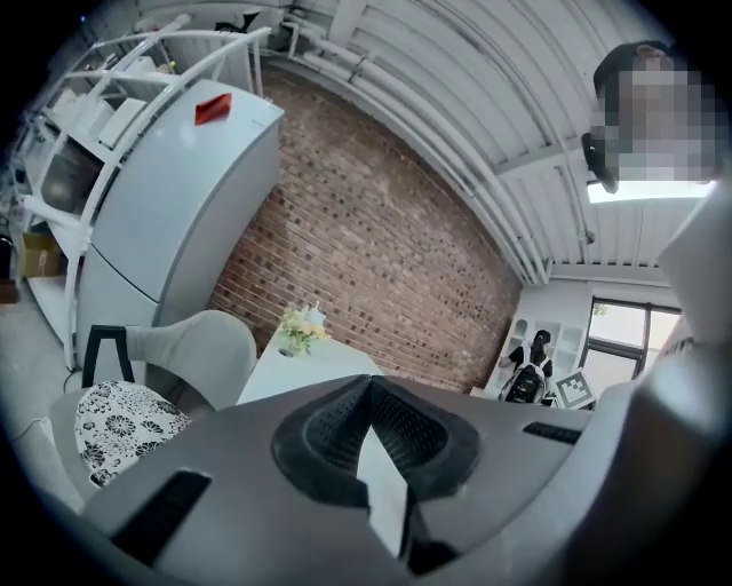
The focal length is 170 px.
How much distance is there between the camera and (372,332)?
1360 millimetres

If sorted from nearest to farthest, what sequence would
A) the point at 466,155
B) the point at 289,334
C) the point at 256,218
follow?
the point at 289,334, the point at 256,218, the point at 466,155

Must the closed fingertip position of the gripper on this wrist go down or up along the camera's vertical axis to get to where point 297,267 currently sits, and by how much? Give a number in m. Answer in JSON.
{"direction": "up", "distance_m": 0.212}

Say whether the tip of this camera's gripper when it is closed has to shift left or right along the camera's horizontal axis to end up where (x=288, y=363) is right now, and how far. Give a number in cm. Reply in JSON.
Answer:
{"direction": "left", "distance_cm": 26.4}

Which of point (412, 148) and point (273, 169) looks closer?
point (273, 169)

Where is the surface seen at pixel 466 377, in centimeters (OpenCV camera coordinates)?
(128.0, 112.5, 193.1)

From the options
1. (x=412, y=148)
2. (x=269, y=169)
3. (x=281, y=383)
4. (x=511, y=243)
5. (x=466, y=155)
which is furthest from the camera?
(x=511, y=243)

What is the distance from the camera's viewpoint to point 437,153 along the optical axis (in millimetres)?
1260

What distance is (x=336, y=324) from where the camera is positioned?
124.5 centimetres

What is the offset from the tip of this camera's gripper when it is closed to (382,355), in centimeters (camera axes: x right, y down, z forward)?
(12.0, 49.9, 130.5)

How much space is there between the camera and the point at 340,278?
4.025ft

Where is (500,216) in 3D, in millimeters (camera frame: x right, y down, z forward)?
(1459, -813, 1537)

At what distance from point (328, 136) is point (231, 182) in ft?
3.293

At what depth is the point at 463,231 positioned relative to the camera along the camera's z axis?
168.2 cm

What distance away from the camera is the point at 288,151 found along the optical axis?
0.983 meters

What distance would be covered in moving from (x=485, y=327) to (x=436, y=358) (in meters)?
0.927

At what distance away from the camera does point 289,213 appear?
1.050 meters

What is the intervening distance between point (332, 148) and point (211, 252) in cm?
112.6

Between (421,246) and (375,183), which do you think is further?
(421,246)

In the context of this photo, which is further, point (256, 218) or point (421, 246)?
point (421, 246)

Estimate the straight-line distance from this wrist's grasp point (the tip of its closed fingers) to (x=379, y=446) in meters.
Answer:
0.375

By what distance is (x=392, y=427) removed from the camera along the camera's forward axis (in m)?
0.082

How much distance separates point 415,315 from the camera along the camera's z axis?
151.3 cm

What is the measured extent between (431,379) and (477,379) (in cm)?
100.7

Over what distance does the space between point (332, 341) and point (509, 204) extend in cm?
204.1

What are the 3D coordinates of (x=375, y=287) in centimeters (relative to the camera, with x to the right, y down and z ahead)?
(6.4, -2.3, 133.9)

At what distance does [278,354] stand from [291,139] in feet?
4.712
